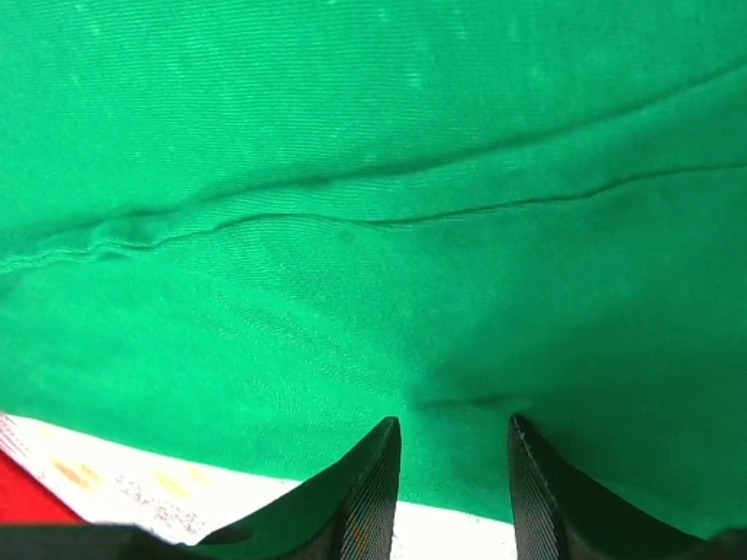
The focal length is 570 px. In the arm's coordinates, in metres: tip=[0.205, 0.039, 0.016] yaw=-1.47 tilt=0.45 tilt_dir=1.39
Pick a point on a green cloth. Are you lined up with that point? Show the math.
Green cloth: at (430, 147)
Spot straight below the gripper: (462, 412)
Gap right in the picture: about -0.008 m
Gap up in the picture: about 0.070 m
Picture right, in the arm's axes = (cos(yaw), sin(yaw)) = (cos(-1.47), sin(-1.47)) = (0.101, -0.995)
Picture up, in the arm's axes = (-sin(yaw), cos(yaw)) = (0.995, 0.101)
Move = gap right * picture right + gap up * picture up = -0.008 * (0.101, -0.995) + 0.070 * (0.995, 0.101) = (0.069, 0.015) m
New position = tip + move = (0.205, 0.039) + (0.069, 0.015) = (0.274, 0.054) m
Length of the move = sqrt(0.069^2 + 0.015^2) = 0.071 m
Lined up (within 0.02 m)? 0.071 >= 0.02, so no
